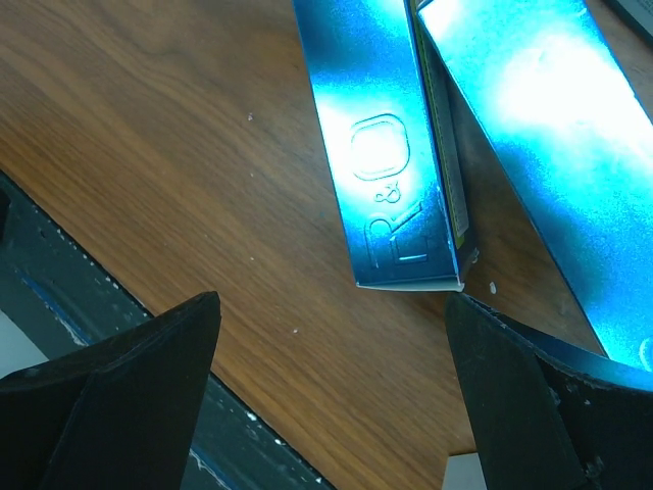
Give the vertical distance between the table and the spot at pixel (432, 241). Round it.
Around 5 cm
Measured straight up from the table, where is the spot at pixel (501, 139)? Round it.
Around 5 cm
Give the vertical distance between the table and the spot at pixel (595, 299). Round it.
Around 5 cm
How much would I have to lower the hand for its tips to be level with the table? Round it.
Around 6 cm
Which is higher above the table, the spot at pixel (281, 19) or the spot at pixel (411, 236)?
The spot at pixel (411, 236)
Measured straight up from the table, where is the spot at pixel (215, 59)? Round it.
Around 0 cm
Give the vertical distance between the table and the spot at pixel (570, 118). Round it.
Around 5 cm
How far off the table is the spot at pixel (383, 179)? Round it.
Around 5 cm
